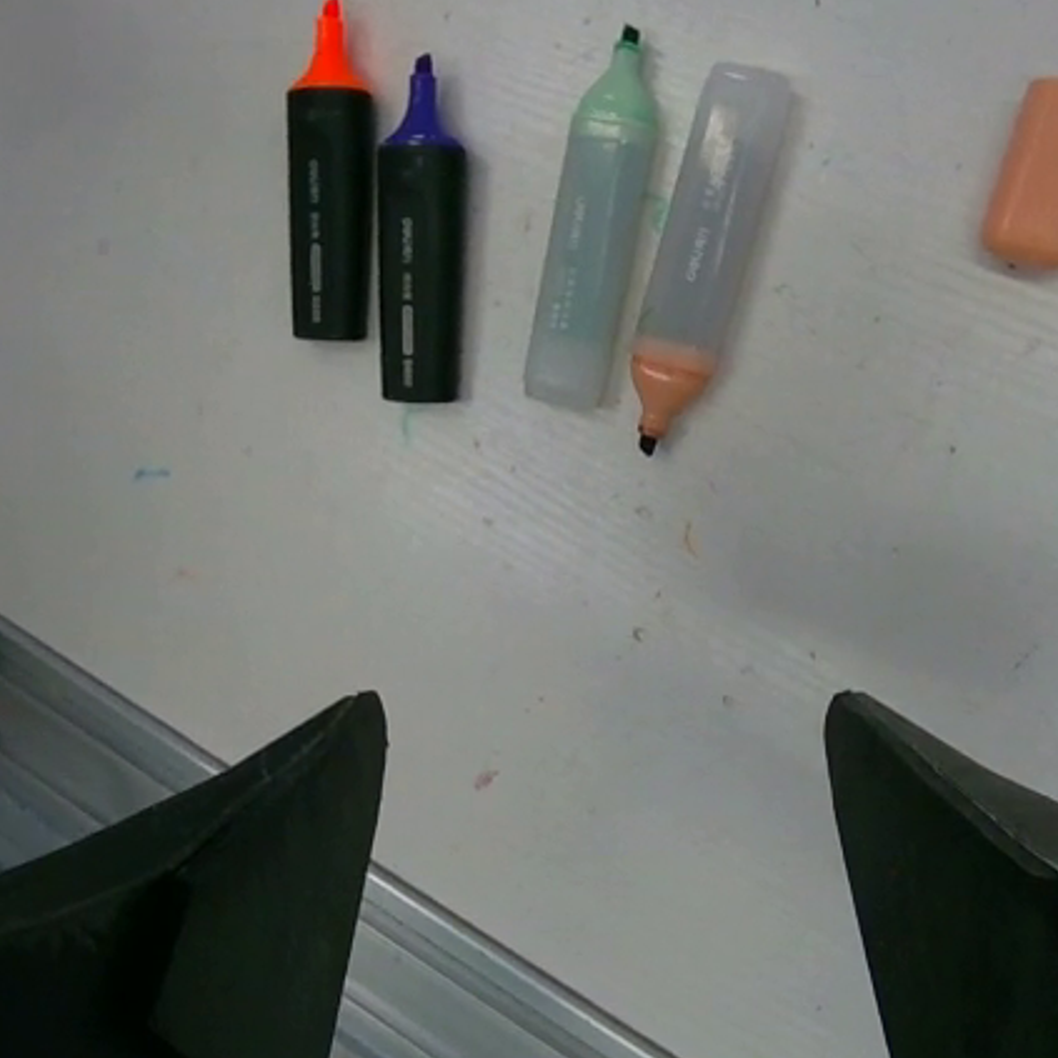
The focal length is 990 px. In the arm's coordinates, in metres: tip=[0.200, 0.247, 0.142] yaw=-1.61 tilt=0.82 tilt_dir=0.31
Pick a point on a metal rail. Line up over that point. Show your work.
Metal rail: pixel (544, 1034)
Going straight down, the gripper lands at: (772, 564)
Gap right in the image ≈ -0.069 m
Gap up in the image ≈ -0.155 m
Image right, in the arm's axes = (cos(yaw), sin(yaw)) = (cos(-1.61), sin(-1.61)) = (-0.039, -0.999)
Image up, in the arm's axes = (-sin(yaw), cos(yaw)) = (0.999, -0.039)
Move = gap right · image right + gap up · image up = -0.069 · (-0.039, -0.999) + (-0.155) · (0.999, -0.039) = (-0.152, 0.075) m
Goal = tip + move = (0.200, 0.247) + (-0.152, 0.075) = (0.048, 0.322) m
Distance to move = √((-0.152)² + 0.075²) = 0.169 m
Lined up before the move (within 0.02 m)? 0.169 ≥ 0.02, so no
